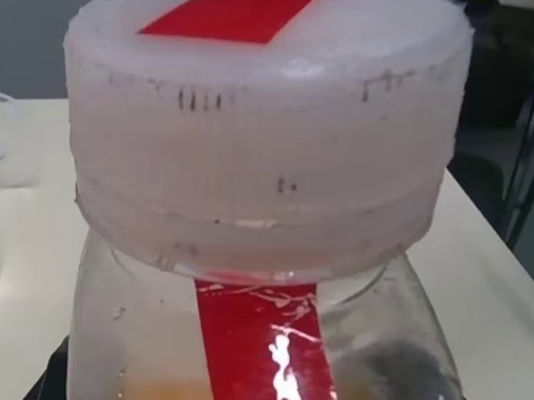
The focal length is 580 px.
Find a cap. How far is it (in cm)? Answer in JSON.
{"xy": [313, 192], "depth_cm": 5.5}
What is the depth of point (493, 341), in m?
0.281
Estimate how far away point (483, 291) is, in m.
0.311
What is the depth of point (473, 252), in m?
0.341
